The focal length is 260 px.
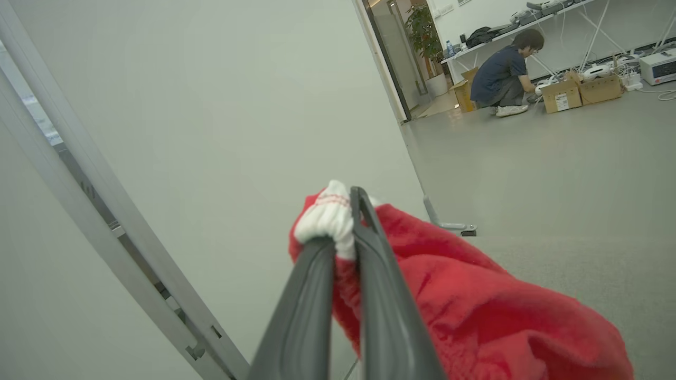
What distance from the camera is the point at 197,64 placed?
0.559 meters

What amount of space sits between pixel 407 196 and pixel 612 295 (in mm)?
753

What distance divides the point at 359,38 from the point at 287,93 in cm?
46.6

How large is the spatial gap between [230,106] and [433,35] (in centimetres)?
424.2

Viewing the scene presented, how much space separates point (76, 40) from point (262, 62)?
37.0 cm

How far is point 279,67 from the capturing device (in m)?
0.711

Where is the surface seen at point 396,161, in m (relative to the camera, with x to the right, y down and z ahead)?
(0.245, -0.086, 1.071)

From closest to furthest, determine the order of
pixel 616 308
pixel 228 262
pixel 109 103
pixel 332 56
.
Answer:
pixel 616 308
pixel 109 103
pixel 228 262
pixel 332 56

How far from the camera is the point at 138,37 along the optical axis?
482 millimetres

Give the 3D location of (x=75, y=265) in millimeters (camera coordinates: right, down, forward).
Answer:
(-416, 133, 385)

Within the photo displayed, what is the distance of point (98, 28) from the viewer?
43.7 cm

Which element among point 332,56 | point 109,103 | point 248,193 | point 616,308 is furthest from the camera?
point 332,56

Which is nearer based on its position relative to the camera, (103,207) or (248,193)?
(103,207)

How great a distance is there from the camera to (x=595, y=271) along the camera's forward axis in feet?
1.386

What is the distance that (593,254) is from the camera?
454 millimetres

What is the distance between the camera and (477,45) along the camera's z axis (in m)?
3.039

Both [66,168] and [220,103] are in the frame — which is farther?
[220,103]

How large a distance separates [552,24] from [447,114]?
155.8 centimetres

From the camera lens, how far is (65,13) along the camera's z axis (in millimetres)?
403

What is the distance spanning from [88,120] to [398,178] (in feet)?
3.117

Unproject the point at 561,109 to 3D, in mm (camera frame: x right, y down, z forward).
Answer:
(1981, -641, 2201)

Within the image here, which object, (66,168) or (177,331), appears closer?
(66,168)

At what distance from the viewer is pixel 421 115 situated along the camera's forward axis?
422.4 cm
